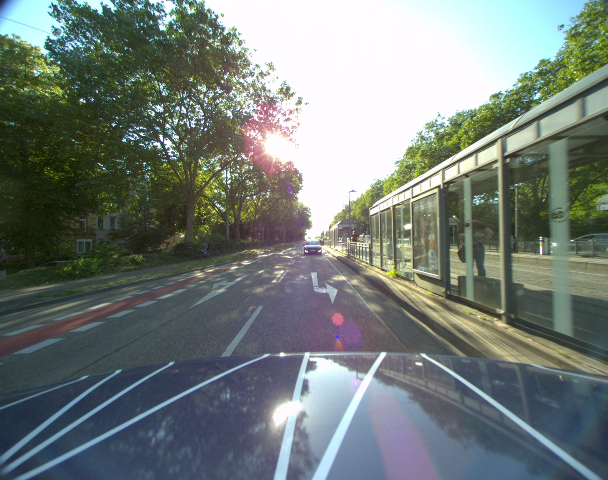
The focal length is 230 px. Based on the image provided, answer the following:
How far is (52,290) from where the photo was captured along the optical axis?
27.4 feet

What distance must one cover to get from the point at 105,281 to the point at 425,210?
1273cm

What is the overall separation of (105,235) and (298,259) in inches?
1537

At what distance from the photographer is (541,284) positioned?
7376 mm

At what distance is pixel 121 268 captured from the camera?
12444mm

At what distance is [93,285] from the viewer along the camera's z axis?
9.15 metres

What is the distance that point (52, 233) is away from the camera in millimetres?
16889

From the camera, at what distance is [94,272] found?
1054 centimetres

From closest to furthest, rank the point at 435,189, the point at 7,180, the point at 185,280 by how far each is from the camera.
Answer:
1. the point at 435,189
2. the point at 185,280
3. the point at 7,180

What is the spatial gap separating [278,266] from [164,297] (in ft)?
24.8

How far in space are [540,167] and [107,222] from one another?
170 ft

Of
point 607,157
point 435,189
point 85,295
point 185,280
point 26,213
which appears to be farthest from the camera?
point 26,213

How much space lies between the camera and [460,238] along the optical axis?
5.09 metres

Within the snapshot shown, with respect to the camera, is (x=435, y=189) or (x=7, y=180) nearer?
(x=435, y=189)

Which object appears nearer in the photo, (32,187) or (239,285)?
(239,285)

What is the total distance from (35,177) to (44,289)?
11.4m

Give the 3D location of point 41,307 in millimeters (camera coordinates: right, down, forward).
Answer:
(-7166, 1842, 6289)

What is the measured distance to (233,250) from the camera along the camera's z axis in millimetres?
27951

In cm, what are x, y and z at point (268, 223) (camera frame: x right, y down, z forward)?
(-842, -410, 5431)

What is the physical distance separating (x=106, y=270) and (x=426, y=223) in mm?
14646

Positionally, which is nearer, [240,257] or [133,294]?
[133,294]

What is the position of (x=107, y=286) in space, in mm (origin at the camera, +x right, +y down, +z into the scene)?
(-7569, 1781, 8813)

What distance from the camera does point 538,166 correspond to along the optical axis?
2948 mm
